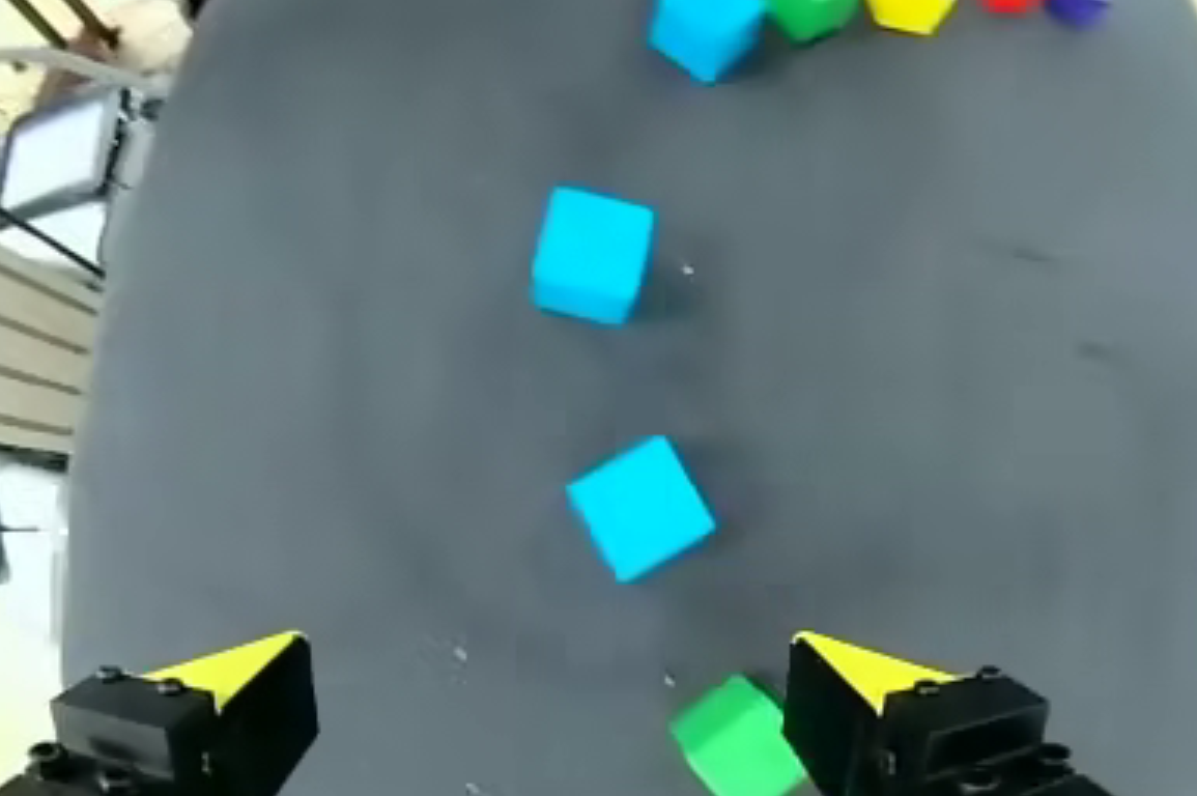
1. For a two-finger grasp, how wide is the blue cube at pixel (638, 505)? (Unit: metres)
0.031 metres
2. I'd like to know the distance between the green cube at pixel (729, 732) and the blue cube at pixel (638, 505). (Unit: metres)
0.071 metres
